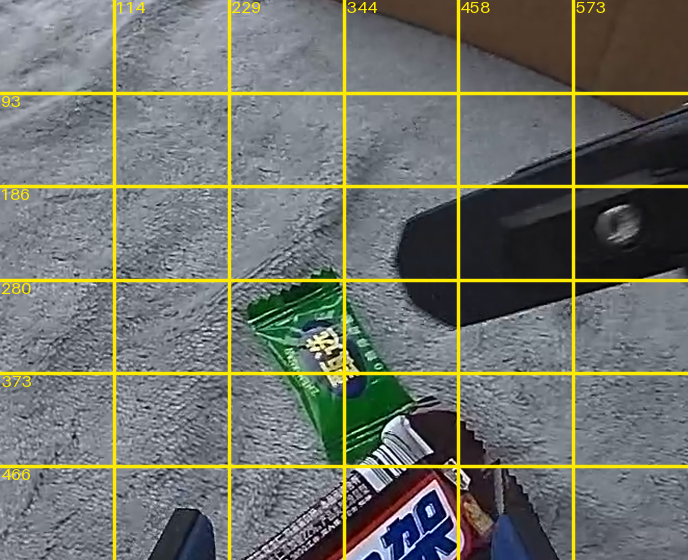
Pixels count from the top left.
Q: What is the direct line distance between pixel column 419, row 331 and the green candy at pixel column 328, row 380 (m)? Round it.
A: 0.03
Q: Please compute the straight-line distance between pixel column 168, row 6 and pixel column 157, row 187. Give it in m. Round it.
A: 0.10
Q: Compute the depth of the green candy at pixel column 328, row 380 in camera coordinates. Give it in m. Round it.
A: 0.15
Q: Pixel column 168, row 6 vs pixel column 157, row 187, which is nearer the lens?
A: pixel column 157, row 187
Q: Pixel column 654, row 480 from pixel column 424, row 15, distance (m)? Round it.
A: 0.18
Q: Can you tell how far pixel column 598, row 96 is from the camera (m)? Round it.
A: 0.22
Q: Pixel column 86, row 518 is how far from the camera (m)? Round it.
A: 0.13
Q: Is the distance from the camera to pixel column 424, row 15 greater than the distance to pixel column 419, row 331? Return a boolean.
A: True
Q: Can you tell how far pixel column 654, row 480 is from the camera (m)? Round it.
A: 0.14
